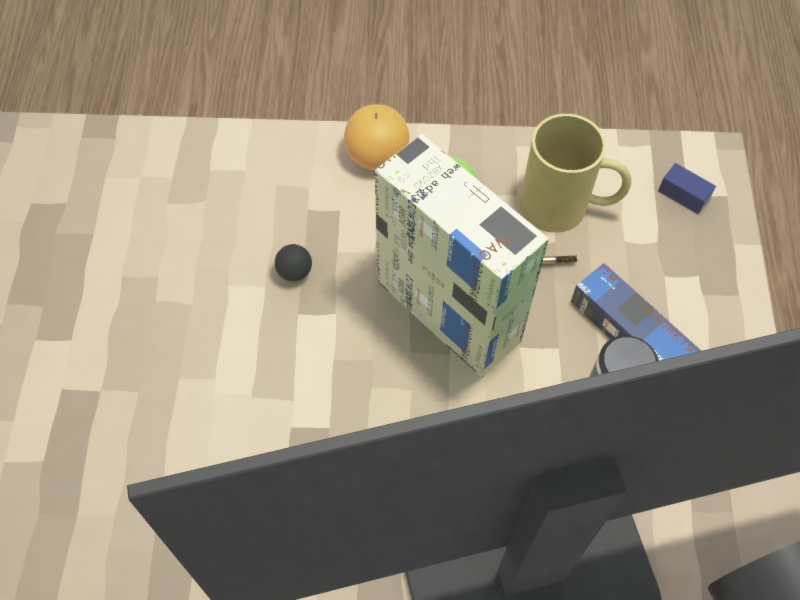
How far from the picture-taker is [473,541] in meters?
0.772

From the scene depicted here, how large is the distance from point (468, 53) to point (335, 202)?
142.3 centimetres

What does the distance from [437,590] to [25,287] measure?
0.537 m

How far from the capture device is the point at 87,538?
904 mm

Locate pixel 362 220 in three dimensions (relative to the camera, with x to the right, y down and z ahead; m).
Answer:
(-0.042, -0.088, 1.074)

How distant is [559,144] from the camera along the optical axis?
104.6cm

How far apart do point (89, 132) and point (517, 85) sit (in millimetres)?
1418

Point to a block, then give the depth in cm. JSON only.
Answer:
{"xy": [686, 188], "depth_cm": 106.4}

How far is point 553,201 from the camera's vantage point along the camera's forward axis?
3.337 feet

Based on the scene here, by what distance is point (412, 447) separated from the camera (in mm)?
539

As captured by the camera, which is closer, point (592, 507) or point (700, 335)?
point (592, 507)

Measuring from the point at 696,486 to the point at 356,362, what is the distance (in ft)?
1.178

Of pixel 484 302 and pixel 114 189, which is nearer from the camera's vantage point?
pixel 484 302

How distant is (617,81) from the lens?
2356 mm

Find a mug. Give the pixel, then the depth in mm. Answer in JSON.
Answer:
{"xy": [561, 189], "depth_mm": 996}

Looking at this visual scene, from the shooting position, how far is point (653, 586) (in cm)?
87.7

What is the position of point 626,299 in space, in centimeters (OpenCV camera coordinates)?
(23.1, -0.1, 98.7)

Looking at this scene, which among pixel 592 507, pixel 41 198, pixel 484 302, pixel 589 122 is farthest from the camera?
pixel 41 198

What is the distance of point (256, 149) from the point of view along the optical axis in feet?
3.672
